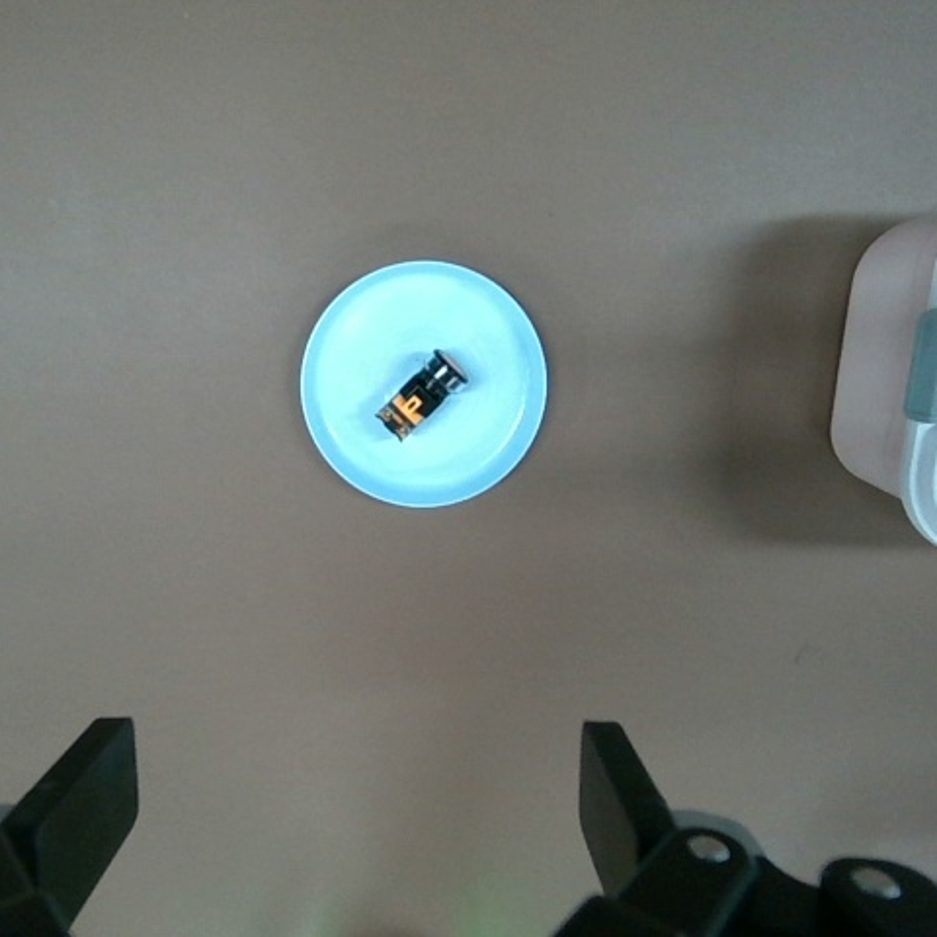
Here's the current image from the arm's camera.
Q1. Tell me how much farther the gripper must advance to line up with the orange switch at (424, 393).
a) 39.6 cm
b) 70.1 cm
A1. a) 39.6 cm

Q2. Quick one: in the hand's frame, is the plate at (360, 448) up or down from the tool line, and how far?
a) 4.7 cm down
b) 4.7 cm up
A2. b) 4.7 cm up

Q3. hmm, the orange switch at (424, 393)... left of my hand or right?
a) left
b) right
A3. b) right

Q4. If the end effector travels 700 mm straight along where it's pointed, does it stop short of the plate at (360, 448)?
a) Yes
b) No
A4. b) No

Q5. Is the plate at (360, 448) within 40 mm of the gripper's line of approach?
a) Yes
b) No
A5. b) No

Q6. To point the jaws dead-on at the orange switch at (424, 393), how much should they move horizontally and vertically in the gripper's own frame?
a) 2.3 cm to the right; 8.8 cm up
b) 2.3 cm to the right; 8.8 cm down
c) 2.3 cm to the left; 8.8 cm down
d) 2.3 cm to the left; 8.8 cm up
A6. a) 2.3 cm to the right; 8.8 cm up

